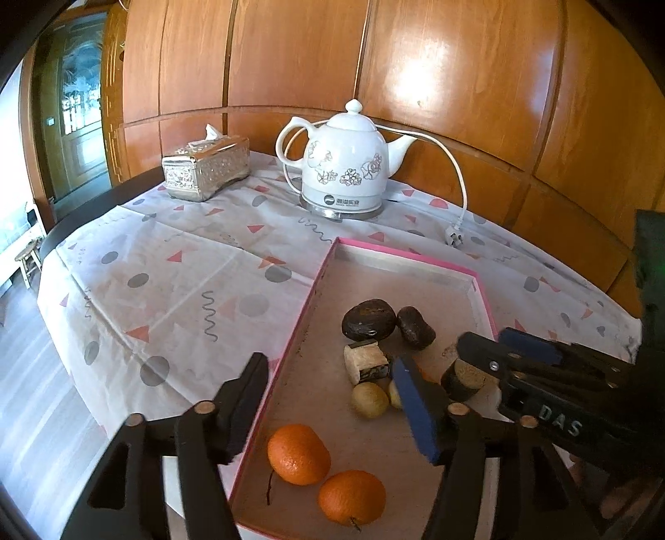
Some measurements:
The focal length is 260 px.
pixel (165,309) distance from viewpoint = 0.226 m
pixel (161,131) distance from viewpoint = 0.655 m
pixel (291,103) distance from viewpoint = 0.474 m
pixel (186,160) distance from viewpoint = 0.368 m
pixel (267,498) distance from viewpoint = 0.119 m
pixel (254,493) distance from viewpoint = 0.120 m
